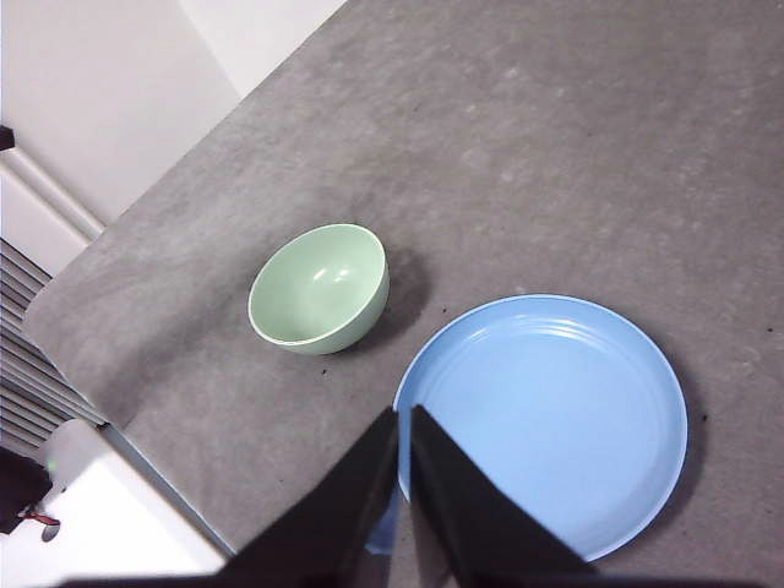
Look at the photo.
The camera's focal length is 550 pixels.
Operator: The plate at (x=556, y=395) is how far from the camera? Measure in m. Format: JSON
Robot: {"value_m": 0.402}
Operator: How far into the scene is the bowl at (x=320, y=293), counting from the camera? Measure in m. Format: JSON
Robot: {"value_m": 0.556}
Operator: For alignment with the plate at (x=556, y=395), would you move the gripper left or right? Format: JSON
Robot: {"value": "right"}
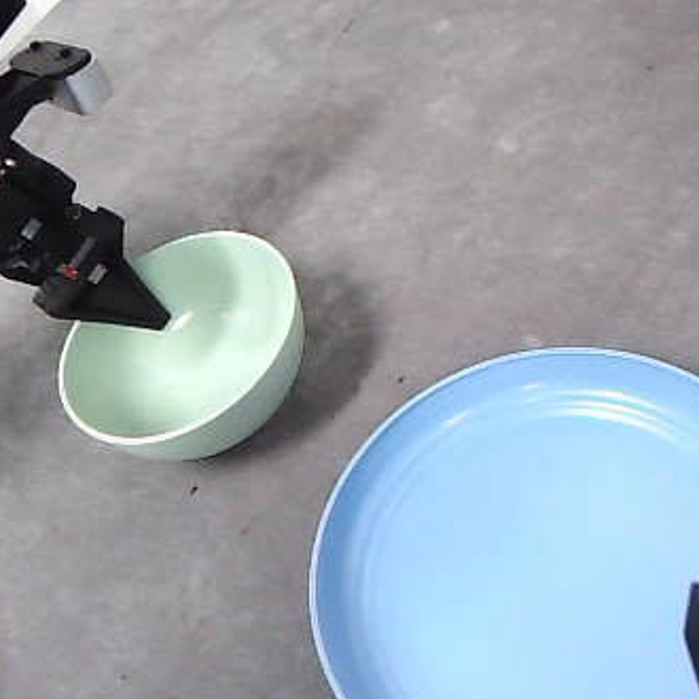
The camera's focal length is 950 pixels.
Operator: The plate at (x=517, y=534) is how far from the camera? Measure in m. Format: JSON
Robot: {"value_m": 0.408}
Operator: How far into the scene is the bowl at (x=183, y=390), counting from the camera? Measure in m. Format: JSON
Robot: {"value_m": 0.527}
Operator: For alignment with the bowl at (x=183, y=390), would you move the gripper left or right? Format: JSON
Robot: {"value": "left"}
